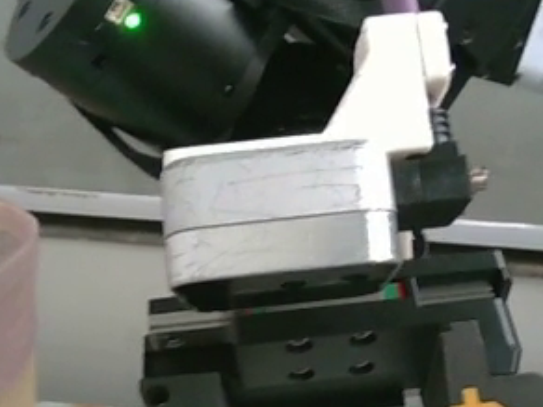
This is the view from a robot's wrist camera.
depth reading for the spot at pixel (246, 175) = 133 mm.
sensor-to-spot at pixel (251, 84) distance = 221 mm.
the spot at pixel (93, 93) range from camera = 208 mm.
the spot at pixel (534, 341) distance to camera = 875 mm.
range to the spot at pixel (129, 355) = 934 mm.
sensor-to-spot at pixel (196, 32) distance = 208 mm.
